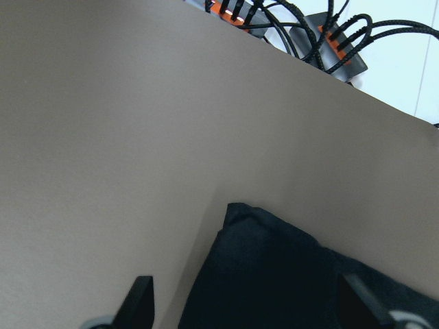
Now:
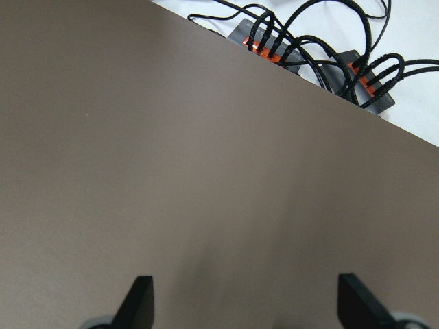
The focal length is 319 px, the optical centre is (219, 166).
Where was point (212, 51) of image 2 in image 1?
[164, 12]
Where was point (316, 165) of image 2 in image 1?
[275, 133]
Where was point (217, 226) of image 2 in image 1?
[167, 196]
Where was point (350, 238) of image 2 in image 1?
[307, 205]
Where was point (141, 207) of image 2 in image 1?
[86, 178]
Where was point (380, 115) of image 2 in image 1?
[350, 82]
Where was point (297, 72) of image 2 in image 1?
[263, 36]
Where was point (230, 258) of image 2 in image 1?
[180, 228]
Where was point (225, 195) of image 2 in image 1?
[177, 165]
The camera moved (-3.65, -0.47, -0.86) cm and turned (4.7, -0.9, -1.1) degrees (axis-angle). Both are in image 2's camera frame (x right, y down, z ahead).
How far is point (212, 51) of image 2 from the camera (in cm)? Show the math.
Match in image 1: (164, 12)
Lens distortion: small
With the camera's turn undone = (164, 12) rotated by (-4.7, 0.9, 1.1) degrees = (174, 43)
Shift in x = 174 - 212 = -38 px
Pixels from centre = 174 - 219 = -45 px
Depth = (focal length * move right - pixels from centre * move ahead) / shift = (319 * (-3.65) - (-45) * (-0.86)) / (-38) = (-1164.35 - 38.7) / (-38) = -1203.05 / (-38) = 31.7 cm
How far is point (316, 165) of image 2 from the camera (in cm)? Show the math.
Match in image 1: (275, 133)
Lens distortion: small
With the camera's turn undone = (275, 133) rotated by (-4.7, 0.9, 1.1) degrees = (280, 160)
Shift in x = 280 - 316 = -36 px
Pixels from centre = 280 - 219 = 61 px
Depth = (focal length * move right - pixels from centre * move ahead) / shift = (319 * (-3.65) - 61 * (-0.86)) / (-36) = (-1164.35 - (-52.46)) / (-36) = -1111.89 / (-36) = 30.9 cm
